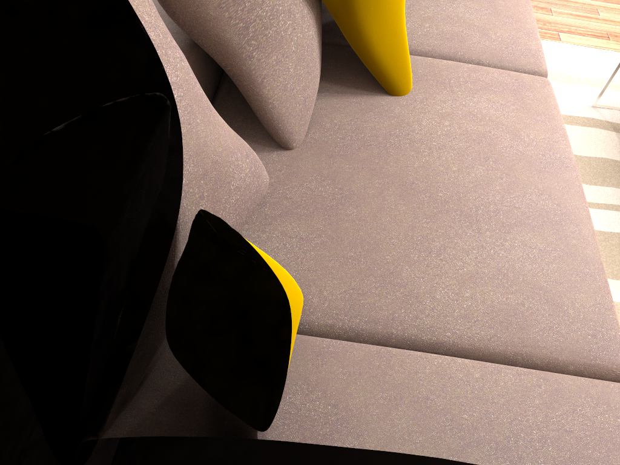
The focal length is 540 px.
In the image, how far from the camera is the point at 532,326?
3.50 feet

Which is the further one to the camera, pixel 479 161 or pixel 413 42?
pixel 413 42

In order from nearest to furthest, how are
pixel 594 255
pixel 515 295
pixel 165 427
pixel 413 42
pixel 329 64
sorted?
pixel 165 427, pixel 515 295, pixel 594 255, pixel 329 64, pixel 413 42

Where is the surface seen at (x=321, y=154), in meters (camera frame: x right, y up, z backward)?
(0.03, 0.19, -1.30)

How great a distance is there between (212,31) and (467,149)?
0.67 meters

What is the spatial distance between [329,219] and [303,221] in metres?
0.06

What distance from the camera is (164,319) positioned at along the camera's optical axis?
912mm

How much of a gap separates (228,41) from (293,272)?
50 centimetres

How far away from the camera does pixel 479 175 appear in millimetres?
1284

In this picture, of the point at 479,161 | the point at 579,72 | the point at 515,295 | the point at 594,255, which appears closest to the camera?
the point at 515,295

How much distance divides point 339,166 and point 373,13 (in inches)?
15.4

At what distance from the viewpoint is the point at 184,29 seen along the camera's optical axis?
1093 mm

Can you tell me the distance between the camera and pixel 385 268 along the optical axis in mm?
1113

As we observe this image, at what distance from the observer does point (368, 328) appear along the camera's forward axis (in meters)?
1.04

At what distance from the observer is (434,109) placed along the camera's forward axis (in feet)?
4.70

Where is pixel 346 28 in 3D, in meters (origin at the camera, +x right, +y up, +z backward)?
(0.09, 0.51, -1.33)

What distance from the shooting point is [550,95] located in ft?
5.17

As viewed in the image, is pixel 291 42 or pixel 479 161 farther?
pixel 479 161

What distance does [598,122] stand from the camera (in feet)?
7.96

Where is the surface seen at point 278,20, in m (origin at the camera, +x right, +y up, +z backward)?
(-0.07, 0.46, -1.18)

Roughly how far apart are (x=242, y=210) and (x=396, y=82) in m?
0.61

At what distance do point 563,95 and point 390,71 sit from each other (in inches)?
59.2

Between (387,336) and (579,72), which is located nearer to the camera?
(387,336)
